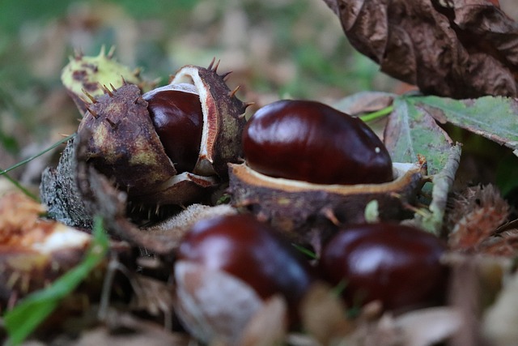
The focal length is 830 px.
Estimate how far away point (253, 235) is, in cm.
17.1
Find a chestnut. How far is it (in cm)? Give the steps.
Pixel: (315, 145)
Edges: (244, 130), (391, 161)
Apparent span = sqrt((391 - 244)^2 + (161 - 130)^2) = 150 px
Actual span: about 3.6 cm
Depth = focal length * actual span / apparent span = 830 * 3.6 / 150 = 19.9 cm
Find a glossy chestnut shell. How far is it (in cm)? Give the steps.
Pixel: (165, 138)
Edges: (81, 157), (244, 120)
Apparent span = sqrt((244 - 81)^2 + (157 - 120)^2) = 167 px
Actual span: about 4.5 cm
Depth = focal length * actual span / apparent span = 830 * 4.5 / 167 = 22.4 cm
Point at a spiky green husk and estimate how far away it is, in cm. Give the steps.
Pixel: (95, 76)
Edges: (62, 82), (137, 70)
Apparent span = sqrt((137 - 62)^2 + (82 - 70)^2) = 76 px
Actual span: about 2.4 cm
Depth = focal length * actual span / apparent span = 830 * 2.4 / 76 = 26.2 cm
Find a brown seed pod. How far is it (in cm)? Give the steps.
Pixel: (320, 200)
Edges: (233, 203), (414, 197)
Apparent span = sqrt((414 - 233)^2 + (203 - 197)^2) = 181 px
Actual span: about 4.3 cm
Depth = focal length * actual span / apparent span = 830 * 4.3 / 181 = 19.7 cm
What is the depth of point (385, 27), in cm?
26.2
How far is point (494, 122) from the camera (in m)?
0.245
